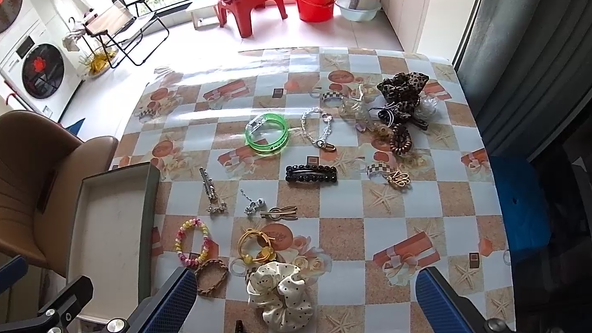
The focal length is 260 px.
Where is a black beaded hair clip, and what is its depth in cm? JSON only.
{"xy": [299, 173], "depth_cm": 41.4}
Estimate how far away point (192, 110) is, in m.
0.498
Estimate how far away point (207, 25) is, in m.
1.659
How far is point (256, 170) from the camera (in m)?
0.428
